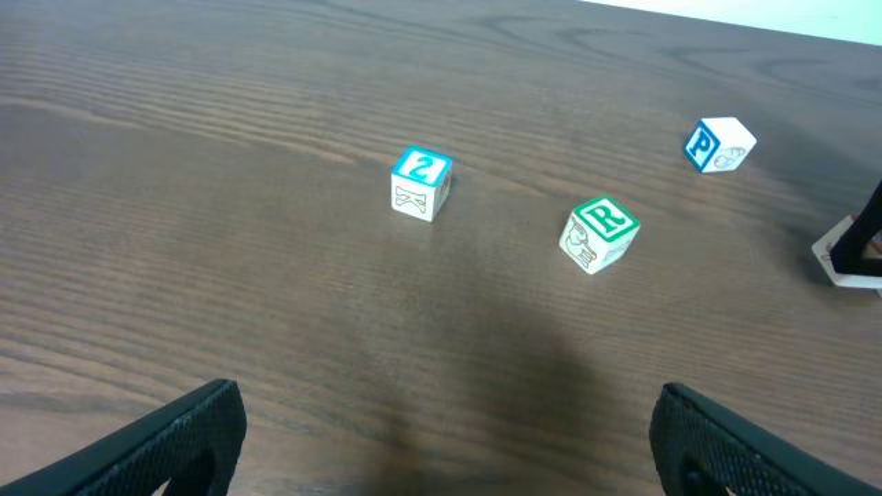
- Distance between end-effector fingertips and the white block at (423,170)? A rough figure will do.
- approx. 188 mm
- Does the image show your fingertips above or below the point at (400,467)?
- above
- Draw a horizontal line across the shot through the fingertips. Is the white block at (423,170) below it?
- no
